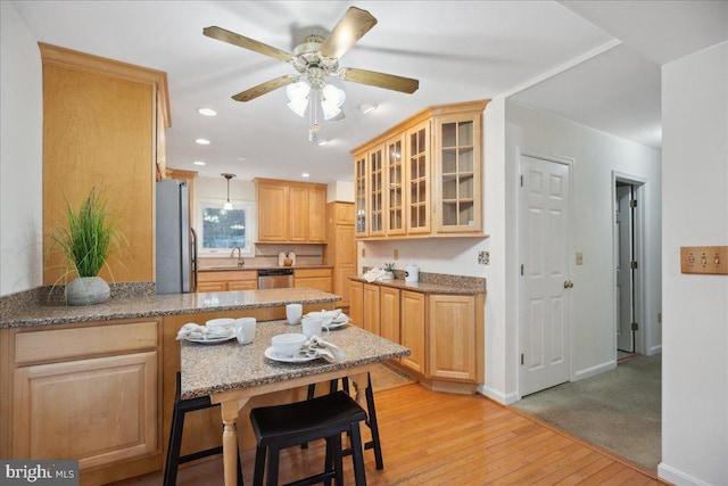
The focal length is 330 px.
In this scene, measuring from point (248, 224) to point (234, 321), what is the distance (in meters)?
4.77

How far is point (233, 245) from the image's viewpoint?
602 centimetres

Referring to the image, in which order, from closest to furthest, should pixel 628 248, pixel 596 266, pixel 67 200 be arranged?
pixel 67 200 → pixel 596 266 → pixel 628 248

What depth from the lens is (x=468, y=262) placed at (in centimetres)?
302

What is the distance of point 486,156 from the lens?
282 cm

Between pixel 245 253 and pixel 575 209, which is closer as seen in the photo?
pixel 575 209

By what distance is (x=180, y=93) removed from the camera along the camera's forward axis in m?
2.67

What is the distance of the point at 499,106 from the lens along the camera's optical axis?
2.71 metres

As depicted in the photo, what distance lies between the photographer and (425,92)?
2666 millimetres

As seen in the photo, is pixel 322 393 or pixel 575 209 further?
pixel 575 209

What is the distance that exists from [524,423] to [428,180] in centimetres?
206

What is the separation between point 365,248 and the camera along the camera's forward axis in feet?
15.7

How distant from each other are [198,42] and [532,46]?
204 cm

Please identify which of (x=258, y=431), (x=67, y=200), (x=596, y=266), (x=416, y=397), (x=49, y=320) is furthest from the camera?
(x=596, y=266)

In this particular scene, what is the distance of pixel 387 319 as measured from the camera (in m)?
3.42

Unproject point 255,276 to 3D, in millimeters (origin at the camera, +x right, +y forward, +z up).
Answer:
(-1815, 5551, -551)

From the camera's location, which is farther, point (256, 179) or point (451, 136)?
point (256, 179)

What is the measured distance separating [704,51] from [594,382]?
2.70 m

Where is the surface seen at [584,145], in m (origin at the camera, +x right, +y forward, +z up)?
(2.15, 3.25, 0.96)

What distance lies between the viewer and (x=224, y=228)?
235 inches

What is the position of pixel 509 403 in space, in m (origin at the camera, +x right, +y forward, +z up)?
(1.15, 2.64, -1.27)

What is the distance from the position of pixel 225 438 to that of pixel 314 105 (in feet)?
8.35

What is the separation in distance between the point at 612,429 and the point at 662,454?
559 millimetres
